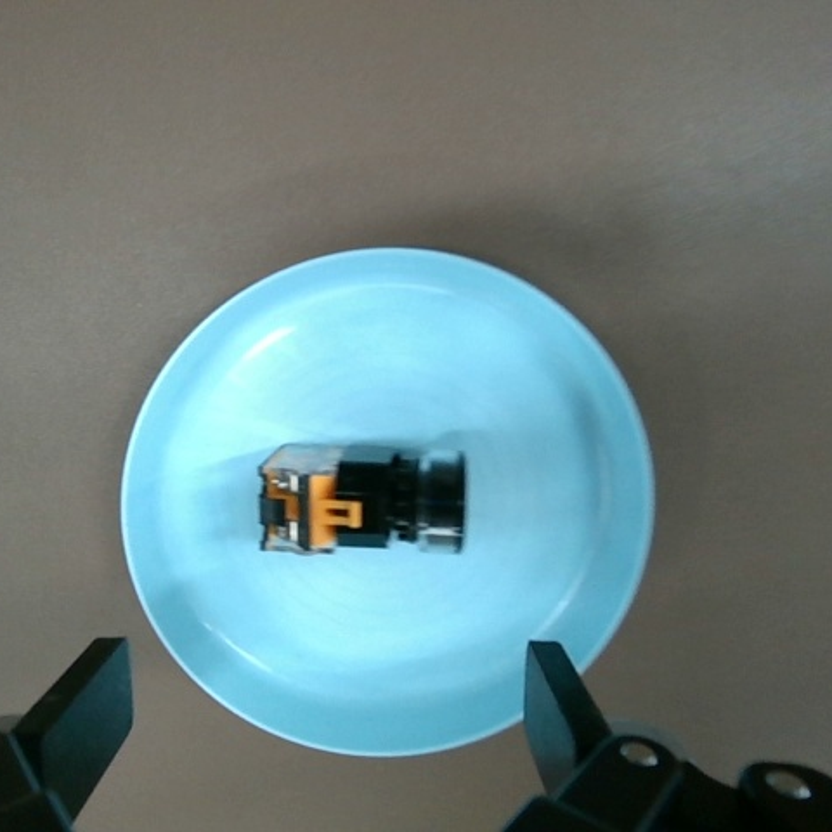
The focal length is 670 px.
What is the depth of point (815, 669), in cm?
27.3
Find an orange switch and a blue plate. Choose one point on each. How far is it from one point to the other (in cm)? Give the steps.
Orange switch: pixel (361, 501), depth ≈ 21.2 cm
Blue plate: pixel (538, 382), depth ≈ 23.7 cm
Difference across the image ≈ 7.3 cm
Depth difference = 23.7 - 21.2 = 2.5 cm
Total distance = √(difference across the image² + depth difference²) = √(7.3² + 2.5²) = 7.7 cm
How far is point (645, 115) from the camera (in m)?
0.229
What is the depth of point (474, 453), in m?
0.245
